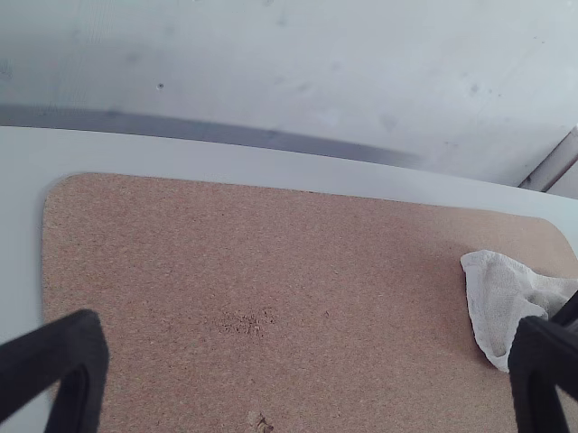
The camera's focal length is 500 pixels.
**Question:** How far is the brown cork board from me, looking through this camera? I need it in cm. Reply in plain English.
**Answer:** Looking through the camera, the brown cork board is about 30.7cm away.

